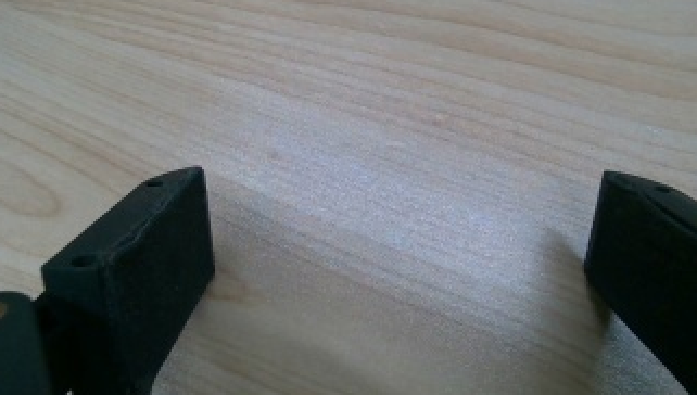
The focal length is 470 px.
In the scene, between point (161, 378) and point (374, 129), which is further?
point (374, 129)

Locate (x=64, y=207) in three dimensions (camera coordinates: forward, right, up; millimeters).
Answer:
(110, -66, -2)

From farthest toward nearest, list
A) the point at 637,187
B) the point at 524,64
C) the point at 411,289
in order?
the point at 524,64, the point at 411,289, the point at 637,187

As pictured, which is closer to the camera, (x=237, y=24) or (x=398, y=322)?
(x=398, y=322)

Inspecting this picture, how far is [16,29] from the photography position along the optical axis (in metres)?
0.133

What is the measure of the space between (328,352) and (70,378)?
4.6cm

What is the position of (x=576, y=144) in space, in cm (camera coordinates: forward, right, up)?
(11.5, 5.6, 1.3)

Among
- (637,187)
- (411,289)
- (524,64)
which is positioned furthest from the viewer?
(524,64)

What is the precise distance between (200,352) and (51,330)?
0.038 m

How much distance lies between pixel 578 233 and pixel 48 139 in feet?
0.423

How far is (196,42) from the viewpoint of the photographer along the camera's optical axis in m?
0.130

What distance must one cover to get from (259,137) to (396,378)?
64 mm

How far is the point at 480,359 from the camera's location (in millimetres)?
95

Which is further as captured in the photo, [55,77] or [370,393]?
[55,77]

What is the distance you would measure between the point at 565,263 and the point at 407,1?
85mm

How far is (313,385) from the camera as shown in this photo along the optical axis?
9.4cm

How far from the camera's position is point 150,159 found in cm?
11.5

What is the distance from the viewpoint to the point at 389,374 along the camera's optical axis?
9.4 centimetres

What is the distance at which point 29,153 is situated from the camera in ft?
0.382

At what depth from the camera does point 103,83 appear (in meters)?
0.125

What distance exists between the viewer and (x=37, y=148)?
0.383ft

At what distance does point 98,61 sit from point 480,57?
4.08 inches

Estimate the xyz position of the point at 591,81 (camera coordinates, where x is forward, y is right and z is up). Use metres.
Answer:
(0.122, 0.065, 0.031)
